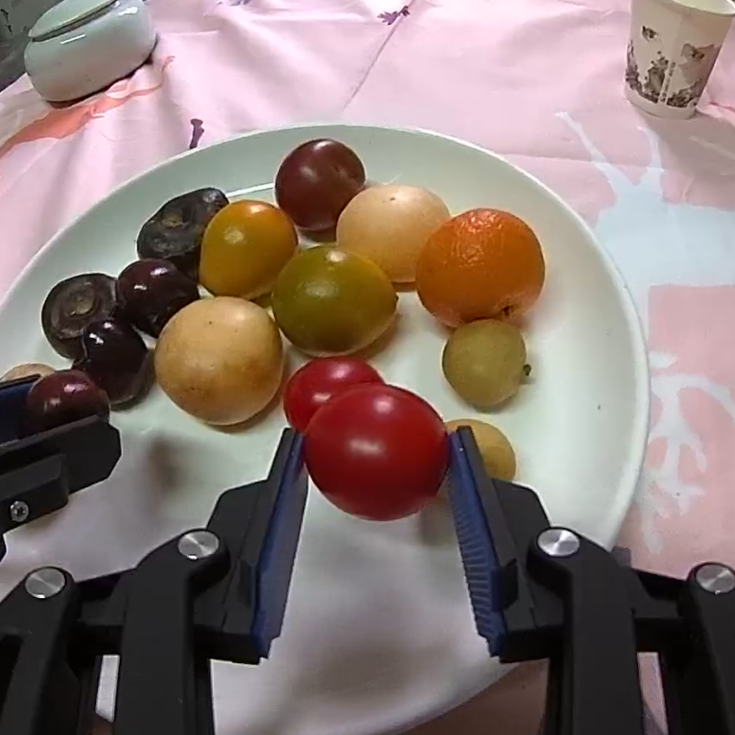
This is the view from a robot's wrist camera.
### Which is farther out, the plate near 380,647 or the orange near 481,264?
the orange

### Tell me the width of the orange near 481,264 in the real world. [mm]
44 mm

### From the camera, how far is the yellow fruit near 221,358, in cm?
16.6 cm

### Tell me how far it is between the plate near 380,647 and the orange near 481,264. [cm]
12.1 cm

